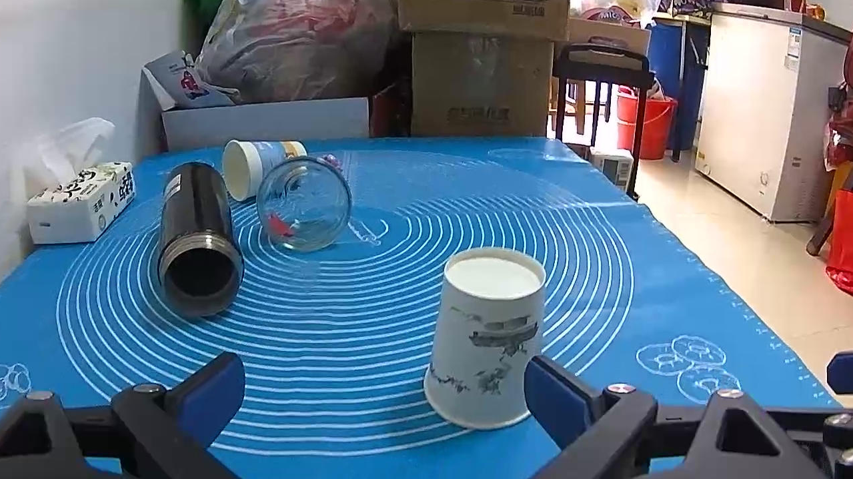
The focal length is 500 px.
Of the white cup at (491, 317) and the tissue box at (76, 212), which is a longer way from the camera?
tissue box
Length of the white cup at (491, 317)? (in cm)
9.8
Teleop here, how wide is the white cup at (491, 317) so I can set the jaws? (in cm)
5.3
